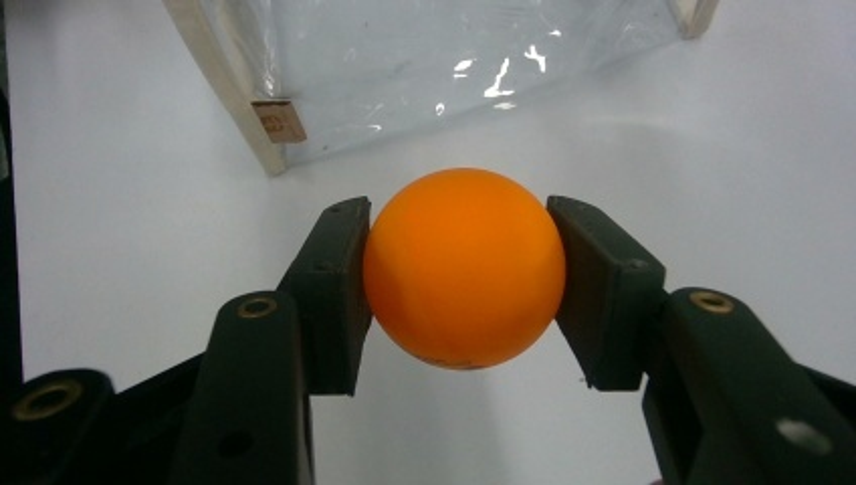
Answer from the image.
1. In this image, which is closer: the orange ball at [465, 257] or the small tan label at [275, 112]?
the orange ball
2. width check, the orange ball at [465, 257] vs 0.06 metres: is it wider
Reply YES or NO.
NO
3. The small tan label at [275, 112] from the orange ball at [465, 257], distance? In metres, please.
0.150 metres
